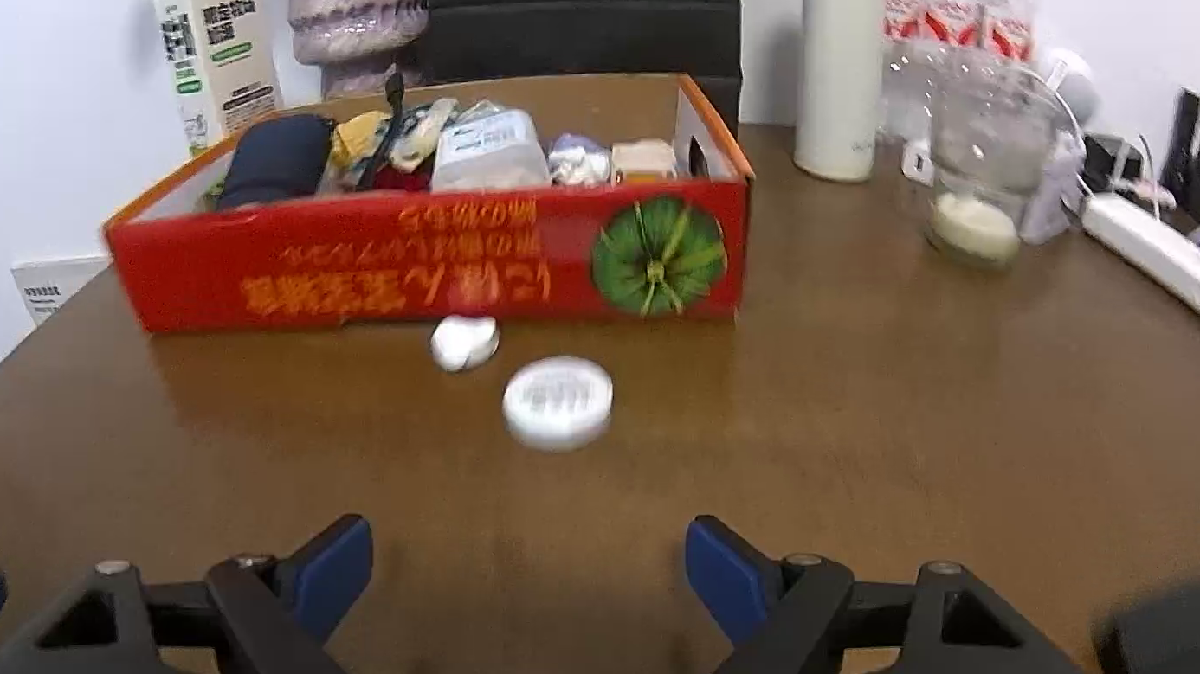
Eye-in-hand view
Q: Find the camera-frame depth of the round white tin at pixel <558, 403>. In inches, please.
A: 9 in
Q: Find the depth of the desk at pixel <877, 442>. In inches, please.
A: 8 in
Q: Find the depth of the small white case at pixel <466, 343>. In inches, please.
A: 11 in
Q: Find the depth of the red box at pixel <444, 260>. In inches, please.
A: 11 in
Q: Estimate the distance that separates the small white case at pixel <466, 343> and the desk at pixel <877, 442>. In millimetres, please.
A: 170 mm
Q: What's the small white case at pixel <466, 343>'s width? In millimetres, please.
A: 30 mm
